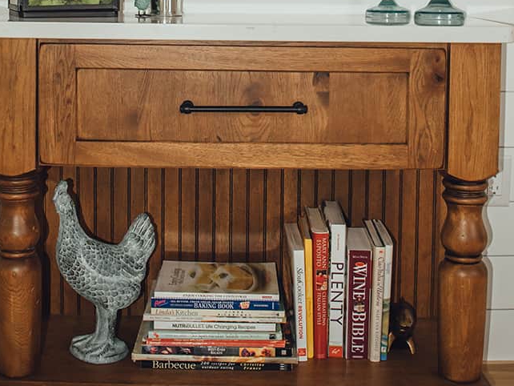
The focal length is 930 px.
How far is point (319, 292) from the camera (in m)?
1.629
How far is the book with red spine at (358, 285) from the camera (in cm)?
162.8
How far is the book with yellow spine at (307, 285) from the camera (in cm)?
162.7
